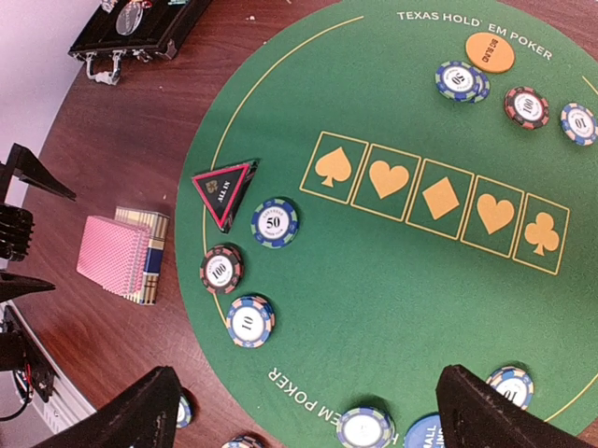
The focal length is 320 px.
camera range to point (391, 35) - 10.5 inches
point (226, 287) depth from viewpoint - 10.0 inches
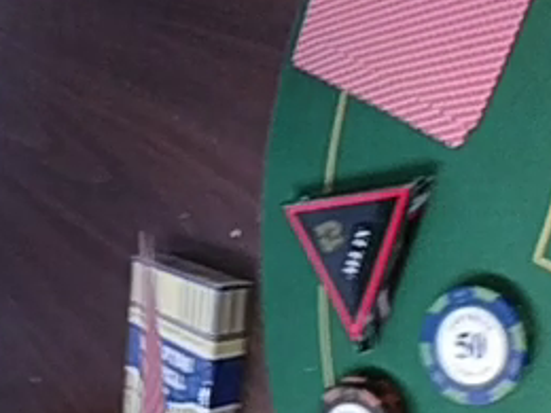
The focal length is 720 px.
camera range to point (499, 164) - 9.1 inches
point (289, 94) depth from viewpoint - 11.8 inches
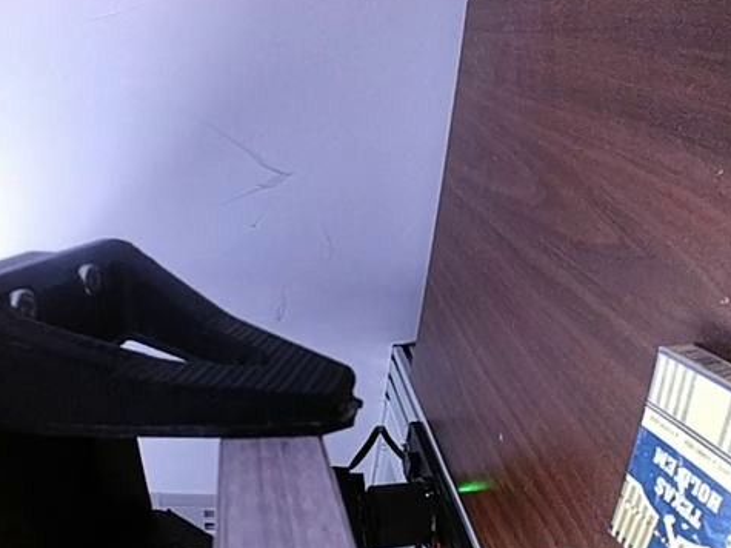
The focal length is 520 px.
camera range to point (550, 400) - 11.5 inches
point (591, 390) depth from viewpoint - 9.9 inches
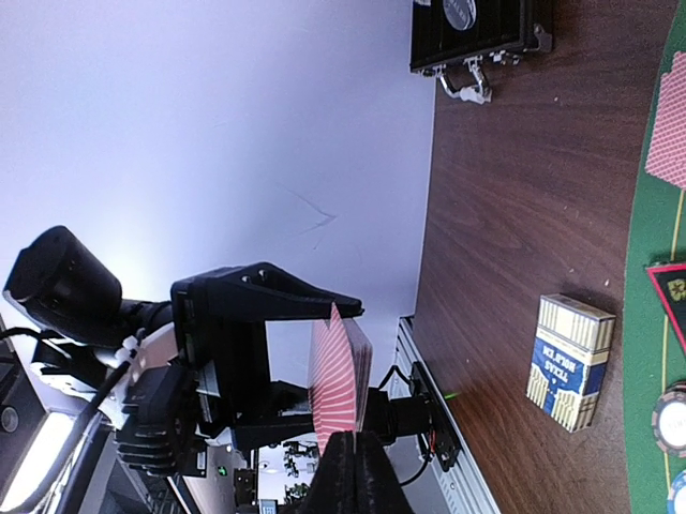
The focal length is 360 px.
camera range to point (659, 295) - 6.0 inches
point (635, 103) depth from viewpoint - 6.6 inches
